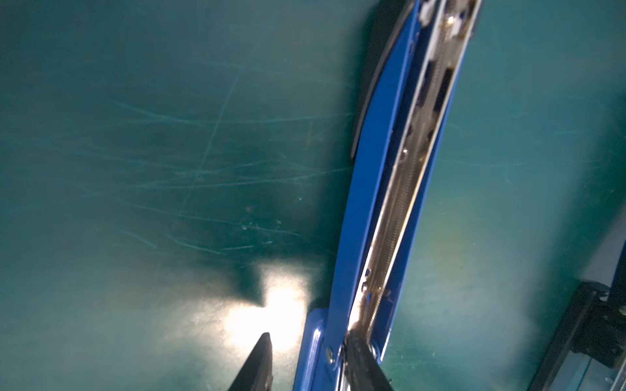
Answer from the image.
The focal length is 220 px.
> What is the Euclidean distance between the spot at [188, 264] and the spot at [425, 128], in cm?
10.6 centimeters
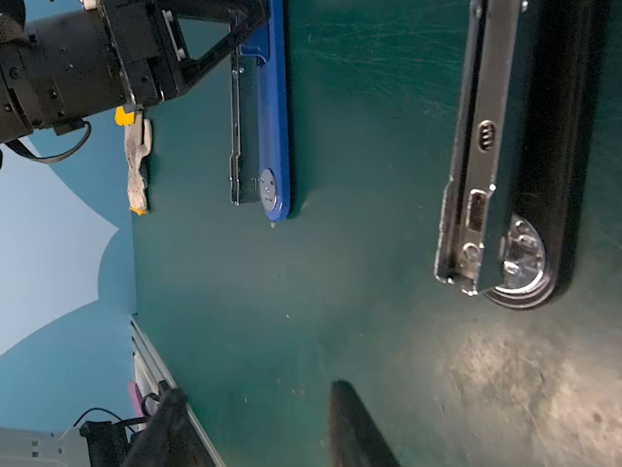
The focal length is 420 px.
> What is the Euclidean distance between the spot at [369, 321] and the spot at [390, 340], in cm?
1.6 centimeters
